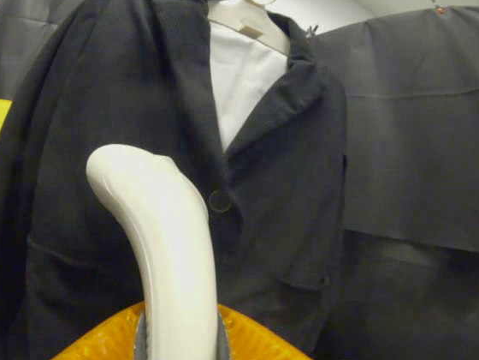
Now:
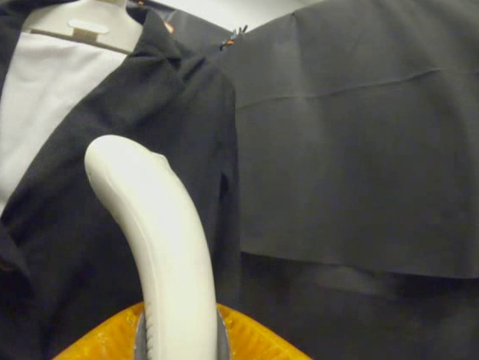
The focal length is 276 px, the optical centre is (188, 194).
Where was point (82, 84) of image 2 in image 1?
[265, 74]
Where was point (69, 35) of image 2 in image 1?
[239, 30]
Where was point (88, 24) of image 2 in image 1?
[250, 24]
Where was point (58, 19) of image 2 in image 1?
[225, 14]
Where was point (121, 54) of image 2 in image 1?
[281, 54]
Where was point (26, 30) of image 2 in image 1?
[207, 19]
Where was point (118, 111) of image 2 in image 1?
[298, 99]
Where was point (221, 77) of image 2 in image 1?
[338, 81]
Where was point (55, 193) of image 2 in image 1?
[261, 153]
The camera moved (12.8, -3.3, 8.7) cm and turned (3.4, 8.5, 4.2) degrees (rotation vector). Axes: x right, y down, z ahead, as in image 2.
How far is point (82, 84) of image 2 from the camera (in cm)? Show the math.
In image 1: (265, 74)
Lens distortion: too large to triangulate
Estimated depth ≈ 21.3 cm
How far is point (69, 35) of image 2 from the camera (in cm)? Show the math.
In image 1: (239, 30)
Lens distortion: too large to triangulate
Estimated depth ≈ 21.6 cm
